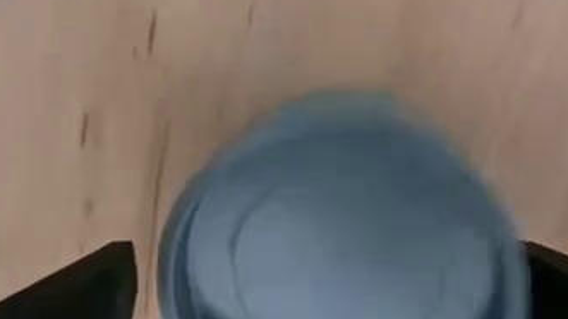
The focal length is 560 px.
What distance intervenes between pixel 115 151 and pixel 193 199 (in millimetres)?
33

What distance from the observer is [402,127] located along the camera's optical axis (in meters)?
0.091

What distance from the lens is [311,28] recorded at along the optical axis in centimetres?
10.6

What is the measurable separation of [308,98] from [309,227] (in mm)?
28

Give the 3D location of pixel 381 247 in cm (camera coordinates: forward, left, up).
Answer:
(9.4, -1.6, -1.5)

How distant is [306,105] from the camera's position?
110 mm

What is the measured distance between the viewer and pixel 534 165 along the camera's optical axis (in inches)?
4.28

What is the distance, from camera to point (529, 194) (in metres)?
0.110

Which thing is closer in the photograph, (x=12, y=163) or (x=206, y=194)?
(x=206, y=194)

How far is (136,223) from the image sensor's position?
12.1 centimetres

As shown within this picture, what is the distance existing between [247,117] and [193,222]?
28mm

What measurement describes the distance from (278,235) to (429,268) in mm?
26

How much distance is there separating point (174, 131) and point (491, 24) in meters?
0.065

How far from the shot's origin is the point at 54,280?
8.4 centimetres

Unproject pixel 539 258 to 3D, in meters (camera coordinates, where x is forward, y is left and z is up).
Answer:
(0.097, -0.045, -0.017)

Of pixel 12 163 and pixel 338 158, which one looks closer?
pixel 338 158

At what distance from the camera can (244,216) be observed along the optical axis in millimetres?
94

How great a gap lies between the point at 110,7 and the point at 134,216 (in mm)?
44

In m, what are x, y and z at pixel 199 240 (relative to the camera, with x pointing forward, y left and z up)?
(0.094, 0.014, -0.014)

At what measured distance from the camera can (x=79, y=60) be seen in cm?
11.2

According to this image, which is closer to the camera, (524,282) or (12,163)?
(524,282)
